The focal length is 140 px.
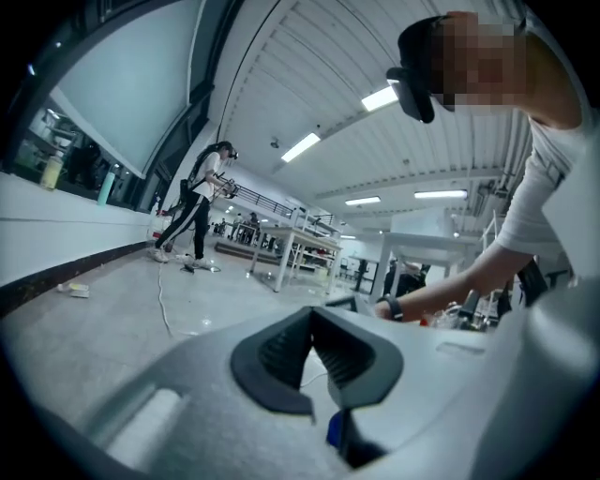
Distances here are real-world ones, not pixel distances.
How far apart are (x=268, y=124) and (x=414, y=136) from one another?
2.656 meters

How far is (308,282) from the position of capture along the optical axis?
249.8cm

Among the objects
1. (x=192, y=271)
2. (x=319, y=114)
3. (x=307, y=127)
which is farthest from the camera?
(x=307, y=127)

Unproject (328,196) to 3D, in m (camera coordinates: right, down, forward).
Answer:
(0.744, -1.389, 4.420)

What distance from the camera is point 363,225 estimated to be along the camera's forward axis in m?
4.762

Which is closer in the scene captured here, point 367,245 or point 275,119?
point 275,119

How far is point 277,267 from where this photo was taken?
325.7 cm

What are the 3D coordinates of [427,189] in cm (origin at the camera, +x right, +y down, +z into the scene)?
(294.9, -120.8, 271.5)

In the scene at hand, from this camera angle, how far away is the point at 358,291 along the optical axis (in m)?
2.778

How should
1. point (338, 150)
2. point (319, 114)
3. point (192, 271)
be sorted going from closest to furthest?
point (192, 271) → point (319, 114) → point (338, 150)

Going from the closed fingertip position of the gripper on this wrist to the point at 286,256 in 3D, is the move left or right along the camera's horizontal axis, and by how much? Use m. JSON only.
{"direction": "left", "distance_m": 0.211}

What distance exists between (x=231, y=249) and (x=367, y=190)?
3683 mm

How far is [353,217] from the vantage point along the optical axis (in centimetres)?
480.1

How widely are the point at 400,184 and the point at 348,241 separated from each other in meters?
2.486

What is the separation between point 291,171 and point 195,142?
8.159ft

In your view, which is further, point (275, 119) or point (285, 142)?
point (285, 142)

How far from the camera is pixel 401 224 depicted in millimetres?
966

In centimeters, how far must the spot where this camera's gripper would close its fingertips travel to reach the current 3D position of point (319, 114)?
279.3

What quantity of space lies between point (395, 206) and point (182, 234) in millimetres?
5350

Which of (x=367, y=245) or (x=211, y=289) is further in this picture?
(x=367, y=245)

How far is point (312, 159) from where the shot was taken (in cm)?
312.4

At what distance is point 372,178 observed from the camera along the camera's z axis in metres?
3.154

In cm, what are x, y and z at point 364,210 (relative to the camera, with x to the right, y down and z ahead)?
(209.3, -103.6, 479.1)

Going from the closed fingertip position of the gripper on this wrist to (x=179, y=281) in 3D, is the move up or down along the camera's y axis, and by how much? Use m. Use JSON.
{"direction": "down", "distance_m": 0.272}

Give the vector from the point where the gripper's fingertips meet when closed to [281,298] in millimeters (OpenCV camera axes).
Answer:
(-239, 524, 1201)

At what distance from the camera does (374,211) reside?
4.610 metres

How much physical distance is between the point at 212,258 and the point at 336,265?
1948 millimetres
